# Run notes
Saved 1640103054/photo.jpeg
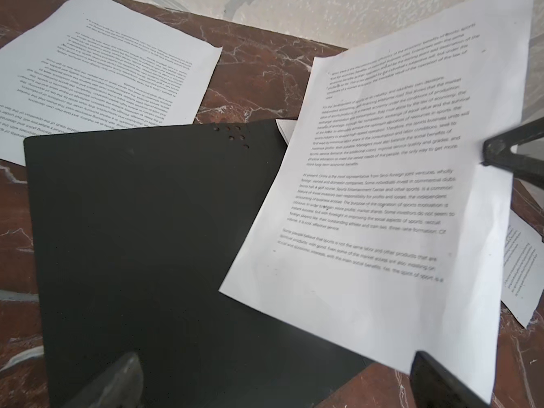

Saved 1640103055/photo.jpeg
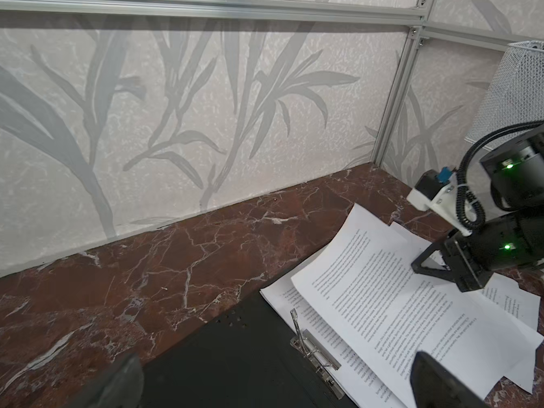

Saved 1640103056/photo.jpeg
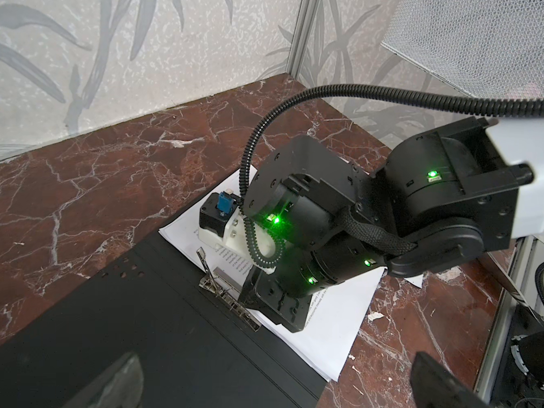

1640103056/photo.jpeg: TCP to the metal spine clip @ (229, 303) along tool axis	216 mm
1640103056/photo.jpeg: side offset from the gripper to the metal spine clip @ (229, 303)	left 59 mm
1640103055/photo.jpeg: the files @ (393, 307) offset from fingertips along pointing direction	265 mm
